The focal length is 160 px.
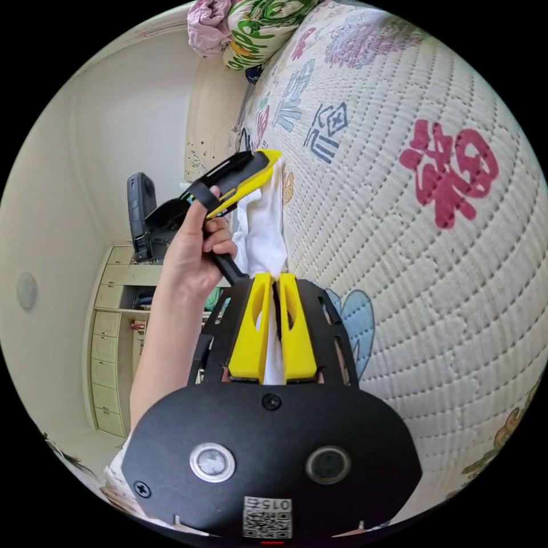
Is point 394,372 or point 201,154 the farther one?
point 201,154

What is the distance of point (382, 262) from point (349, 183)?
89 millimetres

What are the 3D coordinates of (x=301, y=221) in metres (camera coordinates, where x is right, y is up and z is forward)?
(0.043, 0.085, 0.231)

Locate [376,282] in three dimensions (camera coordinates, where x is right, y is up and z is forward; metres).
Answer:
(0.085, -0.003, 0.115)

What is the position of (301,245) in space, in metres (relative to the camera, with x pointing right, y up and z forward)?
(0.043, 0.049, 0.232)

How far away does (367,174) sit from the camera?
0.112 meters

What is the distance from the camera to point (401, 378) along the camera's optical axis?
0.082 m

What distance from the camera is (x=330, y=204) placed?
168mm

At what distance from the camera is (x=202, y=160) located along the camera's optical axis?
2.220m

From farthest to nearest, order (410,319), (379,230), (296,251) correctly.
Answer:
(296,251)
(379,230)
(410,319)

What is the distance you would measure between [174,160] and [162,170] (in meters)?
0.334

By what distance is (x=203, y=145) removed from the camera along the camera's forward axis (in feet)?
6.518

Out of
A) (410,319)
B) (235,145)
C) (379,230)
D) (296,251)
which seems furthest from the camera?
(235,145)

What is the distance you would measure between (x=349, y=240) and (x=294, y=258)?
11.6 cm

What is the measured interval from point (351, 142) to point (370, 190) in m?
0.068

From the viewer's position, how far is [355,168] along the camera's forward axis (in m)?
0.125

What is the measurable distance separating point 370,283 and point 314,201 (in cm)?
13.4

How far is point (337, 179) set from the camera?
151 millimetres

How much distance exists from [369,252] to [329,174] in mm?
112

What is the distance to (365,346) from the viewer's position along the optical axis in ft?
0.396

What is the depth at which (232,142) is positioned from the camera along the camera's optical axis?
175.8cm
